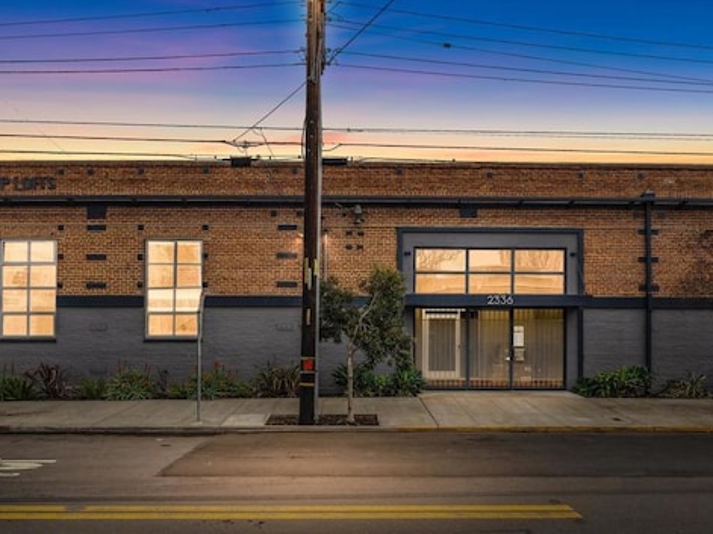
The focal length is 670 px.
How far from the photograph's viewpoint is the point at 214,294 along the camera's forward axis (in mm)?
18978

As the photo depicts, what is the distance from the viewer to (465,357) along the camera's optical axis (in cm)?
1950

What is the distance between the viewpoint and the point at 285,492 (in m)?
8.48

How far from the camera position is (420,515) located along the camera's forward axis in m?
7.49

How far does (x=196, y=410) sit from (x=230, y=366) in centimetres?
311

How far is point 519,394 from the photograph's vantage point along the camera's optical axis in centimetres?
1877

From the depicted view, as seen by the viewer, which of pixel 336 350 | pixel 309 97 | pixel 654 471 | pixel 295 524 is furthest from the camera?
pixel 336 350

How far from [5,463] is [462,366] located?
12.6 meters

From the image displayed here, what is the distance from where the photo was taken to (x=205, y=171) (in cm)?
1915

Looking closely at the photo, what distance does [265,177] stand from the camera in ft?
63.2

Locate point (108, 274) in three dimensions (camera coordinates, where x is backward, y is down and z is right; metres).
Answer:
(-18.98, 0.22, -7.09)

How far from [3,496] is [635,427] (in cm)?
1166

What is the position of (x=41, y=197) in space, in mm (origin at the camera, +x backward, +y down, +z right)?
(-18851, -1977, -8944)

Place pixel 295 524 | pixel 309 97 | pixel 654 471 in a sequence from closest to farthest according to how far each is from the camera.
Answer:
pixel 295 524
pixel 654 471
pixel 309 97

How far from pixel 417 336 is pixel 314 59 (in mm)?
8653

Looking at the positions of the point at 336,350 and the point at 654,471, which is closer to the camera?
the point at 654,471

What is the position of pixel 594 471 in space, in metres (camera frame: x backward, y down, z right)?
(-9.97, 3.00, 3.49)

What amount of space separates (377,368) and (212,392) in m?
4.57

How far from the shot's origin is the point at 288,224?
756 inches

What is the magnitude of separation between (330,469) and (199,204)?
11.2 meters

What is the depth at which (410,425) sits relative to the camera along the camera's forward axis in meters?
13.9

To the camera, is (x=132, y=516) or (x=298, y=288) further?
(x=298, y=288)

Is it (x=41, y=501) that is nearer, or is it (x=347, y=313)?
(x=41, y=501)
